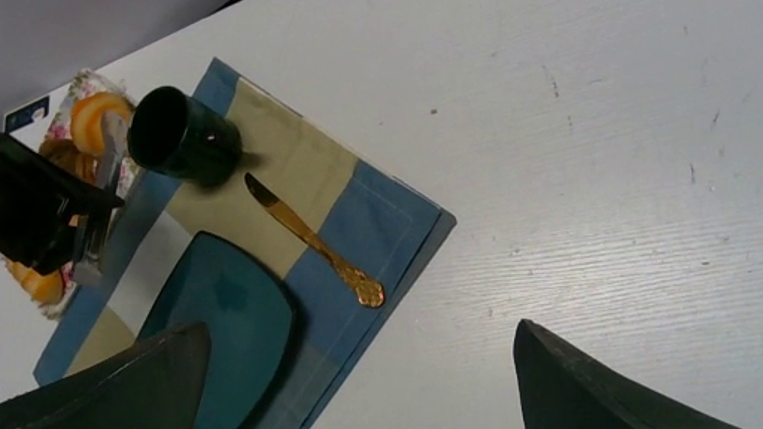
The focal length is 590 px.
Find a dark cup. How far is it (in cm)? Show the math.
Location: (207, 146)
Edges: (134, 113), (232, 170)
Span in pixels = √((232 − 134)² + (170 − 113)²) = 113 px
True span ≈ 11.6 cm
Distance = focal length × true span / span in pixels = 590 × 11.6 / 113 = 60.6 cm
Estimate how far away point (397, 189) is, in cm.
54.4
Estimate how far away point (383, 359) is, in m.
0.526
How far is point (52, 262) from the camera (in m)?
0.545
